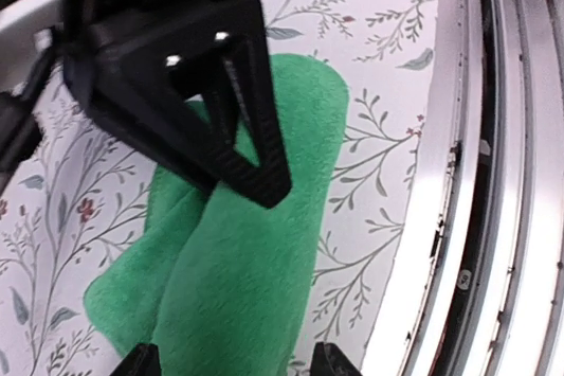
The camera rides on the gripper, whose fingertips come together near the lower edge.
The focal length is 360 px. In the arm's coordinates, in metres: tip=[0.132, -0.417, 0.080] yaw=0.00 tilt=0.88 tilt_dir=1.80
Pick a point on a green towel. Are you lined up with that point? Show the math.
Green towel: pixel (212, 287)
Going straight down, the gripper lands at: (252, 354)
Gap right in the image ≈ -0.012 m
Gap up in the image ≈ 0.023 m
Image right, in the arm's axes = (cos(yaw), sin(yaw)) = (cos(0.00), sin(0.00)) = (1.000, 0.000)
Image up, in the arm's axes = (-sin(yaw), cos(yaw)) = (0.000, 1.000)
Move = gap right * image right + gap up * image up = -0.012 * (1.000, 0.000) + 0.023 * (0.000, 1.000) = (-0.012, 0.023) m
New position = tip + move = (0.132, -0.417) + (-0.012, 0.023) = (0.120, -0.394) m
Distance to move = sqrt((-0.012)^2 + 0.023^2) = 0.026 m
Lined up (within 0.02 m)? 0.026 >= 0.02, so no
